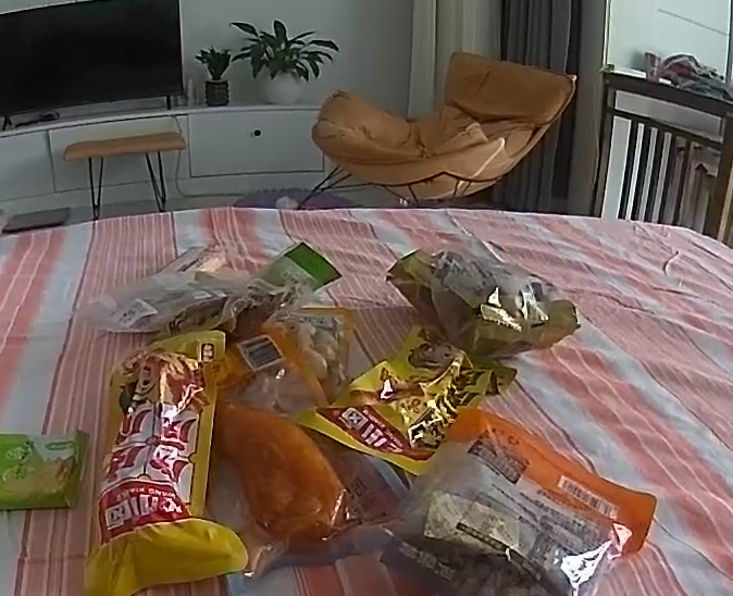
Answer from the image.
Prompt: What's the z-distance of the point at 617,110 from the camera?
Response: Approximately 238.3 cm

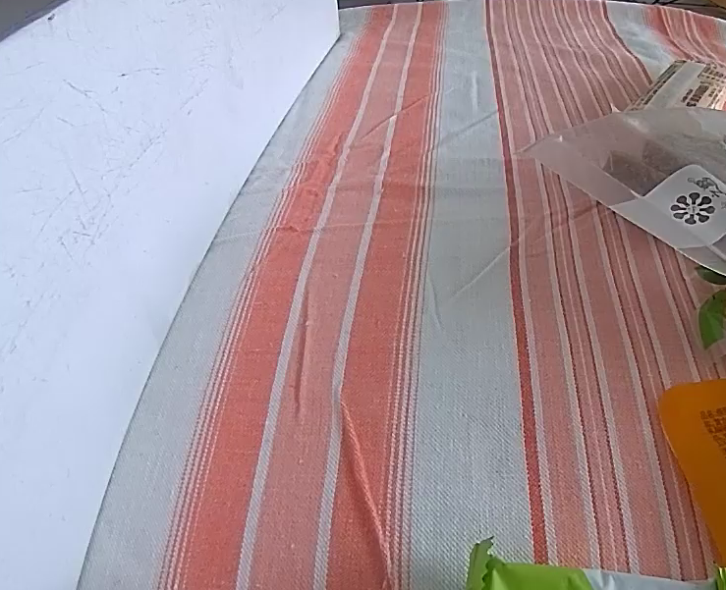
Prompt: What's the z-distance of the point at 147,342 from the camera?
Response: Approximately 16.2 cm

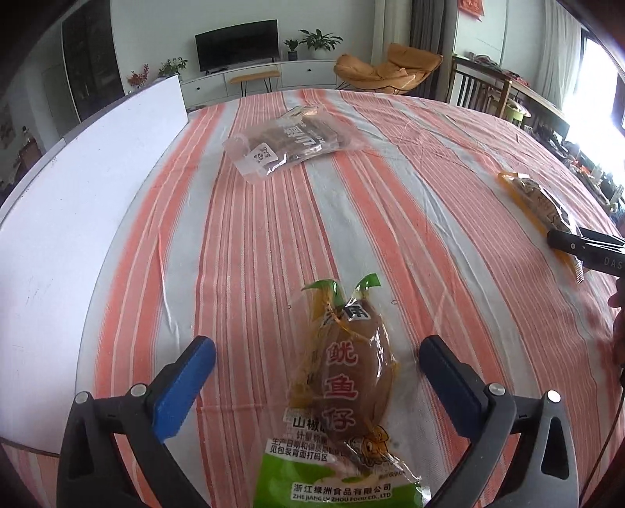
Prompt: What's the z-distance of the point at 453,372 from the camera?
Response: Approximately 7.4 cm

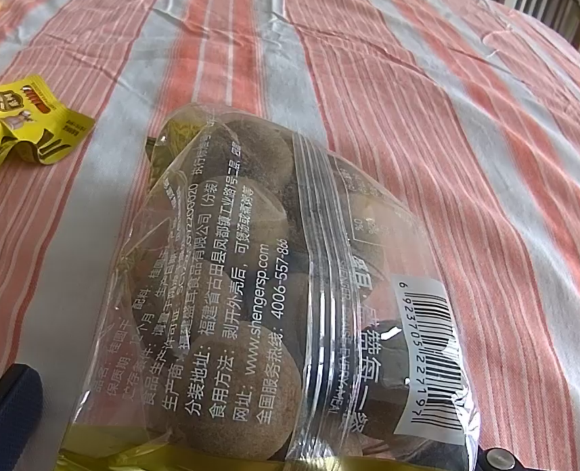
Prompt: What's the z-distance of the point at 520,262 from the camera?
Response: Approximately 15.9 cm

